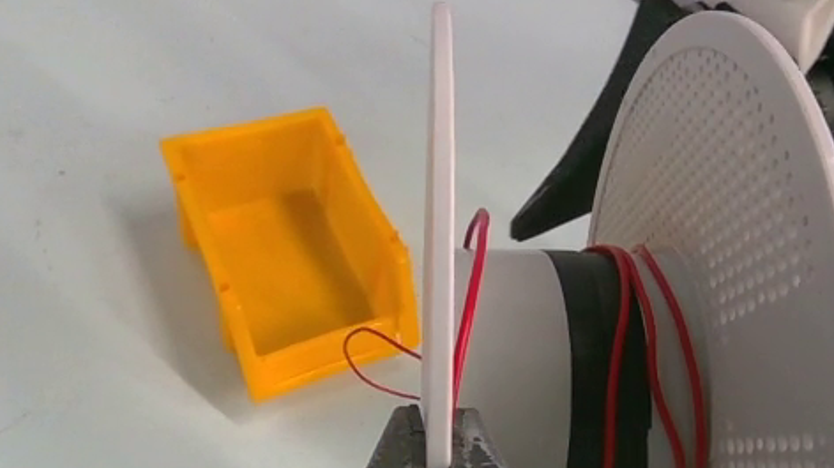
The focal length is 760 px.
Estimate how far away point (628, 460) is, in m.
0.17
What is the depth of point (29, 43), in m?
0.62
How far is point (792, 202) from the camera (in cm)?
13.1
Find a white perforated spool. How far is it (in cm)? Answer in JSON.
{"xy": [723, 182], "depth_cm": 15.9}
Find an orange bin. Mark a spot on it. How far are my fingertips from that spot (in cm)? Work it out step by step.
Where the fingertips would meet: at (442, 423), depth: about 14.9 cm
Orange bin: at (287, 226), depth: about 57.4 cm
Ahead = object depth - fingertip depth = 57.4 - 14.9 = 42.5 cm
Right of the fingertips: about -12.2 cm
Down from the fingertips: about -9.3 cm
Total distance = sqrt(ahead^2 + right^2 + down^2) = sqrt(42.5^2 + (-12.2)^2 + (-9.3)^2) = 45.2 cm
